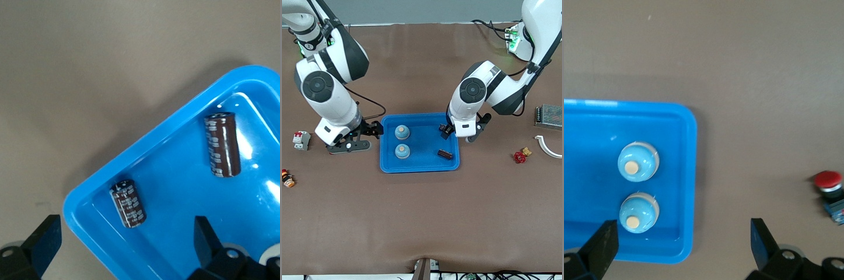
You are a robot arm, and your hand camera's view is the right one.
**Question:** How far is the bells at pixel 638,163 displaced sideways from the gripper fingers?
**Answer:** 0.078 meters to the left

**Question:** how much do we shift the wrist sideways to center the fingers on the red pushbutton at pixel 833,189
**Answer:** 0.213 meters to the right

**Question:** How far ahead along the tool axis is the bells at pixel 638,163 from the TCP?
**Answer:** 0.175 meters

